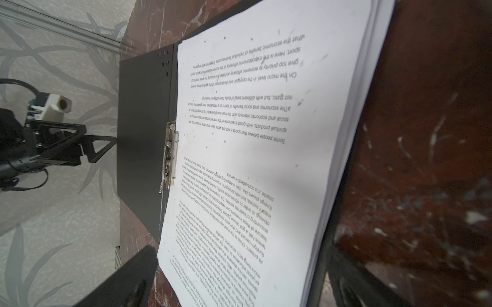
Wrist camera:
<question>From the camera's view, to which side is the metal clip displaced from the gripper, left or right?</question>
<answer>left</answer>
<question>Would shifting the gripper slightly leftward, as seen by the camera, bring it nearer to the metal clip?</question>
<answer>yes</answer>
